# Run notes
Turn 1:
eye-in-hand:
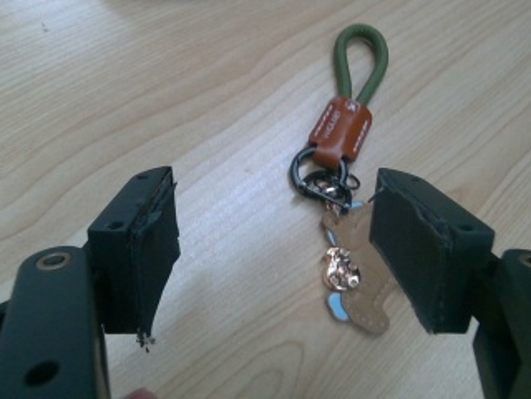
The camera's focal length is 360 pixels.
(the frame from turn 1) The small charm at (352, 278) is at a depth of 161 mm.
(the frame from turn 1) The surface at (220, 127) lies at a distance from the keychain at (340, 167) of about 65 mm.
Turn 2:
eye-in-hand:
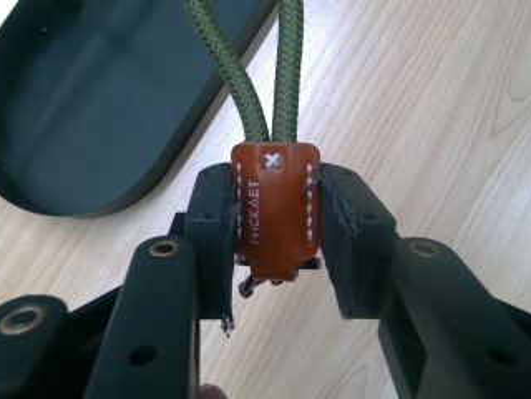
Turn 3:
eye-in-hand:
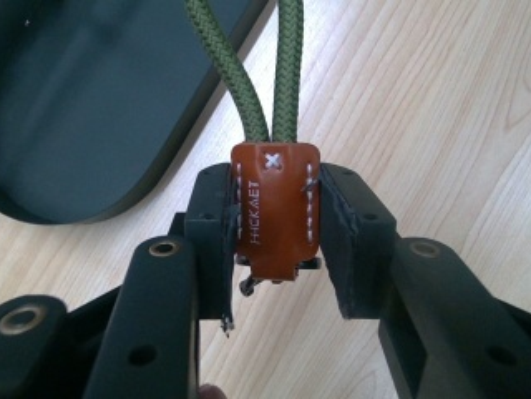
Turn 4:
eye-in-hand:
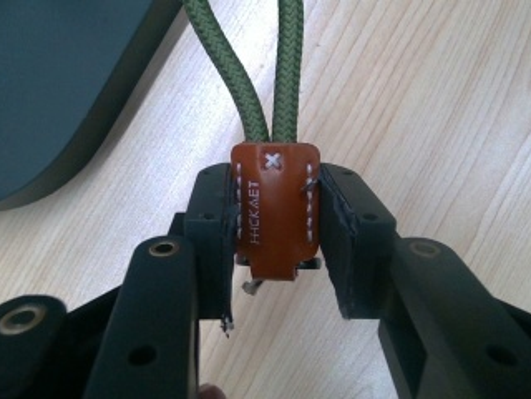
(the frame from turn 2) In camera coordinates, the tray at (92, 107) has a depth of 272 mm.
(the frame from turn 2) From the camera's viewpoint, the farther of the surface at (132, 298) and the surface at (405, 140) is the surface at (405, 140).
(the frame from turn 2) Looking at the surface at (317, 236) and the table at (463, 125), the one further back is the table at (463, 125).
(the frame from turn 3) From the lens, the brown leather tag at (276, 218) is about 96 mm away.
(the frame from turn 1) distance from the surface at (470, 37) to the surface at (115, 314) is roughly 269 mm
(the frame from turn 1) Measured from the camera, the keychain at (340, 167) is 177 mm away.
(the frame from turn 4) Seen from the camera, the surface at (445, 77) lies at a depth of 192 mm.
